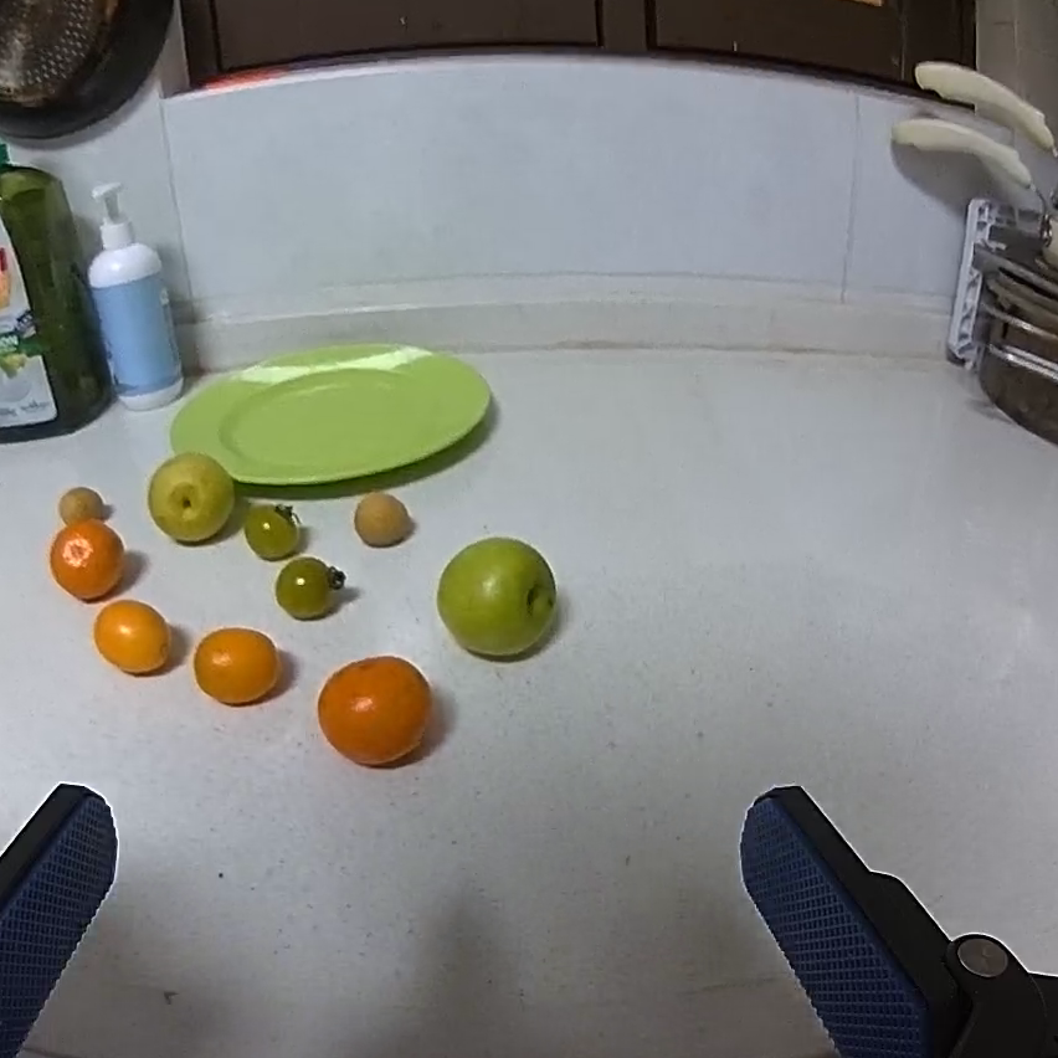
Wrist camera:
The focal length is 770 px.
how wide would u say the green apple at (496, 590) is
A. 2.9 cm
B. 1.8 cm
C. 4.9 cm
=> C
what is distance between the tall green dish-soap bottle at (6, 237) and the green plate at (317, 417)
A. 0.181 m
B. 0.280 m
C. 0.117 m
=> B
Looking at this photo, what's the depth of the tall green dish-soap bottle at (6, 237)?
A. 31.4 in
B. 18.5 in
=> B
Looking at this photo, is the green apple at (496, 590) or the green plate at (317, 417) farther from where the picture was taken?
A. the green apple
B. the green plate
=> B
